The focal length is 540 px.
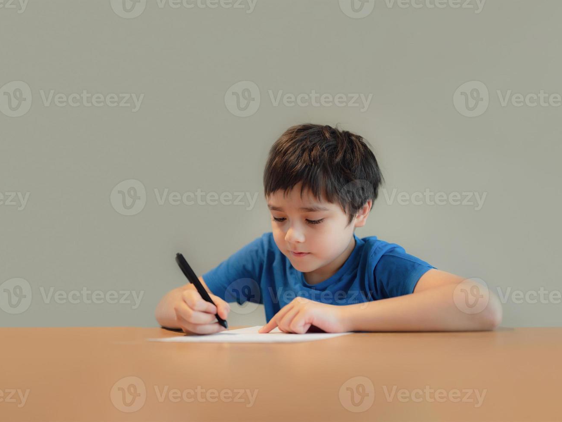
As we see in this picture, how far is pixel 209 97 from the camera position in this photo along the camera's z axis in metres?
1.68

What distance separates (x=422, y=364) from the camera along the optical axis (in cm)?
57

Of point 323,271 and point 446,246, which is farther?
point 446,246

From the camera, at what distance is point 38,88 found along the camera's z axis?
67.2 inches

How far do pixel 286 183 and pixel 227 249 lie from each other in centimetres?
67

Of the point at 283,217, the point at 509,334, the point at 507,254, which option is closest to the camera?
the point at 509,334

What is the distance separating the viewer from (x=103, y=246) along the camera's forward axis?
1.68m

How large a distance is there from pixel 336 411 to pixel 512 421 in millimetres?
128

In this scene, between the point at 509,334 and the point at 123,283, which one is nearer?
the point at 509,334

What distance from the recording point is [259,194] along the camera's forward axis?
67.1 inches

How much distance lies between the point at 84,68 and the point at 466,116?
1.17 meters

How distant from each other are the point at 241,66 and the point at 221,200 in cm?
41

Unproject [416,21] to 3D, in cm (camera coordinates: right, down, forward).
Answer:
(41, -57, 162)

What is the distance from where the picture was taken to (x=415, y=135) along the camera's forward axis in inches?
64.2

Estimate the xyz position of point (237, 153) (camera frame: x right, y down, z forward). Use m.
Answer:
(-0.13, -0.18, 1.68)

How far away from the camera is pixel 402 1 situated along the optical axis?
1.62 metres

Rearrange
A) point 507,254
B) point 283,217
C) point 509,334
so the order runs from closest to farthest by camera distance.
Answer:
point 509,334 < point 283,217 < point 507,254

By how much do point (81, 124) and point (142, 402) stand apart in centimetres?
141

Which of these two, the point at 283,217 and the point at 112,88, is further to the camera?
the point at 112,88

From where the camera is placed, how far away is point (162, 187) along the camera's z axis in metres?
1.68

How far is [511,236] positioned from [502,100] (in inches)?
16.0

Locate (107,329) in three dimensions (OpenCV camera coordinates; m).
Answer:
(-0.33, 0.23, 1.06)

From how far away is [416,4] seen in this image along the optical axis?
1609mm
